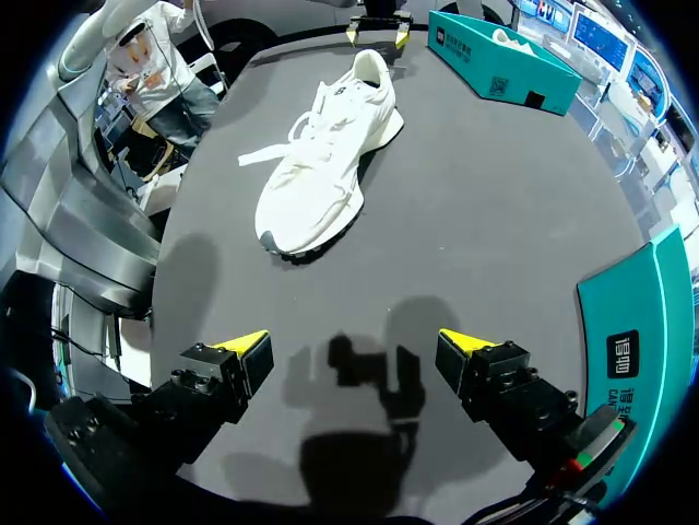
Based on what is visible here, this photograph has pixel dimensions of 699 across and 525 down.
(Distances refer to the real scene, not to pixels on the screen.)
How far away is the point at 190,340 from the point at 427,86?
1.968ft

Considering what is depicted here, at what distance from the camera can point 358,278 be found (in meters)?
0.240

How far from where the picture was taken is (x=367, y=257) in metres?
0.247

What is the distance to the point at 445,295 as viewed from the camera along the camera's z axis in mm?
222

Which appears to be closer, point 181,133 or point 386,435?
point 386,435

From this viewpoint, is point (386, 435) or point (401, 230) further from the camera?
point (401, 230)

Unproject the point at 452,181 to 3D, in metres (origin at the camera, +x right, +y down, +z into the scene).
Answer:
(0.129, -0.093, 0.275)

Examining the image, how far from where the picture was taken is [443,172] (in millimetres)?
282

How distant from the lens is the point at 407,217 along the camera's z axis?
261 millimetres

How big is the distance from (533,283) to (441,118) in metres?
0.295

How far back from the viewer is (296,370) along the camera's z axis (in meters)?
0.208

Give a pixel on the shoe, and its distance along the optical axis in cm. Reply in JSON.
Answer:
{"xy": [322, 164], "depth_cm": 22.5}

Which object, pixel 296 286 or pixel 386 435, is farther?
pixel 296 286

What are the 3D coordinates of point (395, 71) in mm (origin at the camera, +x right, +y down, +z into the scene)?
(97, -417, 410)

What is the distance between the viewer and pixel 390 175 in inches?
11.29

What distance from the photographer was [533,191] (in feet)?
0.845

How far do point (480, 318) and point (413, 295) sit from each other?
7.7 cm

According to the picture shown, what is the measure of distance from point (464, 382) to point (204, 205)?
15.16 inches
